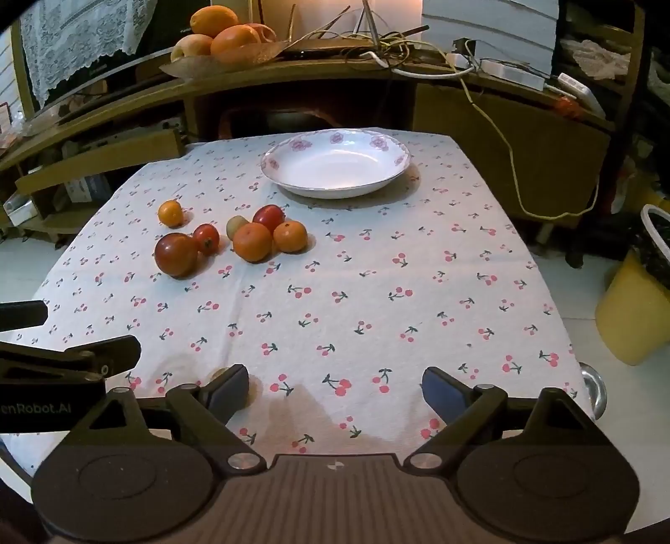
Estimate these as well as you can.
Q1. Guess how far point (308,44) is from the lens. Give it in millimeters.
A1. I'd estimate 485 mm.

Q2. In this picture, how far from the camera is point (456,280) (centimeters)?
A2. 24.6 cm.

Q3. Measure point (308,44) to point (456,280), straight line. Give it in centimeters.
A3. It comes to 58.0 cm.

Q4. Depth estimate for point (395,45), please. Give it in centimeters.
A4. Around 46.2 cm.

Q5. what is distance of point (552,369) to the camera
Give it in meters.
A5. It's roughly 0.183 m from the lens.

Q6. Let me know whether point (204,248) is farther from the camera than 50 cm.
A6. No

